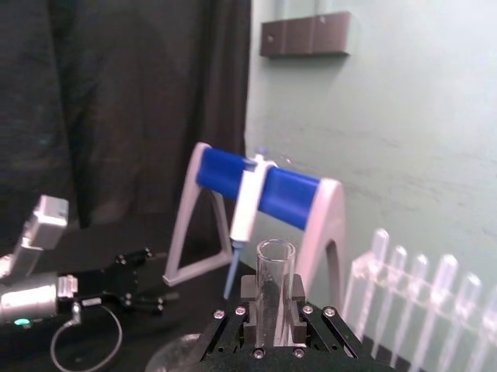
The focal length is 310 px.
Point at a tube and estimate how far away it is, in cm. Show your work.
Position in the image: (275, 253)
Edge pixels: (256, 292), (291, 294)
Size in the image = √((291 − 256)² + (294 − 292)²) = 35 px
True size ≈ 1.6 cm
Depth = focal length × true size / size in the image = 310 × 1.6 / 35 = 14.2 cm
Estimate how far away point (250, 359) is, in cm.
9.8
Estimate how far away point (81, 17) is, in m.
0.657
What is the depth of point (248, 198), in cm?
43.6
